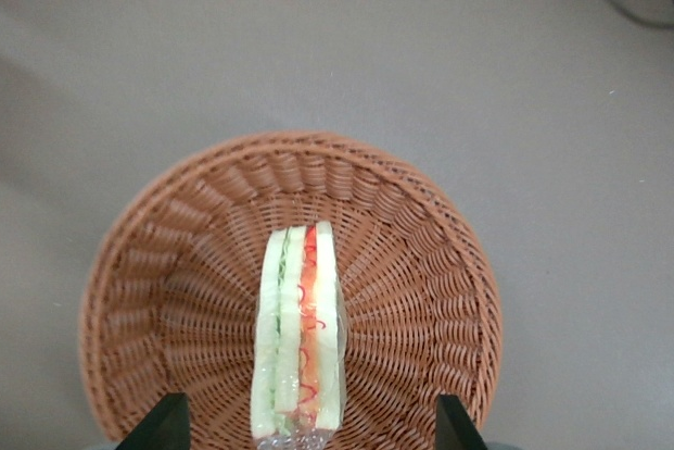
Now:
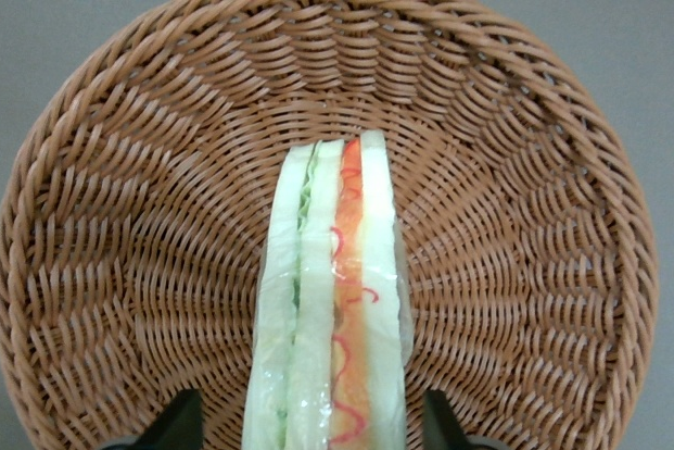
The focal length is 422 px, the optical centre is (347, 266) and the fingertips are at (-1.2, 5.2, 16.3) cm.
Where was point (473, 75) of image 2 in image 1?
[384, 188]
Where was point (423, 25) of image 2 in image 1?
[351, 163]
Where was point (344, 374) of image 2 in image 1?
[306, 368]
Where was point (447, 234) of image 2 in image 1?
[376, 283]
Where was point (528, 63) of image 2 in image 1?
[413, 185]
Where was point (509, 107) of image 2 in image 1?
[407, 206]
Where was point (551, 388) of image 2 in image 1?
[449, 383]
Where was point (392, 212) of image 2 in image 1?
[334, 275]
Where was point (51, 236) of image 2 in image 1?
[118, 293]
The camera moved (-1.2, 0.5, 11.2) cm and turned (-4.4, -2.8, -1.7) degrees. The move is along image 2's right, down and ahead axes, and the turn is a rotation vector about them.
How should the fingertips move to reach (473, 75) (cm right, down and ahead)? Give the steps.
Same point in image 1: (384, 188)
Lens distortion: small
Corrected for the turn = (384, 188) rotated by (4.4, 2.8, 1.7) degrees = (409, 155)
Parallax in y = 155 − 75 = 80 px
Pixels from centre = 155 − 266 = -111 px
Depth = (focal length × move down − pixels from centre × move ahead) / parallax = (422 × 0.5 − (-111) × 11.2) / 80 = (211 − (-1243.2)) / 80 = 1454.2 / 80 = 18.2 cm
Right of the camera = (x − centre x) × depth / focal length = (473 − 347) × 18.2 / 422 = 5.4 cm
Down from the camera = (y − centre y) × depth / focal length = (75 − 266) × 18.2 / 422 = -8.2 cm
Offset = (right, down, depth) − fingertips = (5.4, -8.2, 18.2) − (-1.2, 5.2, 16.3) = (6.6, -13.4, 1.9) cm
Between the fingers? no
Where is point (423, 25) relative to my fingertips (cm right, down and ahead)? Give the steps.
Same point in image 1: (351, 163)
Lens distortion: small
Corrected for the turn = (351, 163) rotated by (4.4, 2.8, 1.7) degrees = (376, 128)
Parallax in y = 128 − 25 = 103 px
Pixels from centre = 128 − 266 = -138 px
Depth = (focal length × move down − pixels from centre × move ahead) / parallax = (422 × 0.5 − (-138) × 11.2) / 103 = (211 − (-1545.6)) / 103 = 1756.6 / 103 = 17.1 cm
Right of the camera = (x − centre x) × depth / focal length = (423 − 347) × 17.1 / 422 = 3.1 cm
Down from the camera = (y − centre y) × depth / focal length = (25 − 266) × 17.1 / 422 = -9.8 cm
Offset = (right, down, depth) − fingertips = (3.1, -9.8, 17.1) − (-1.2, 5.2, 16.3) = (4.3, -15.0, 0.8) cm
Between the fingers? no
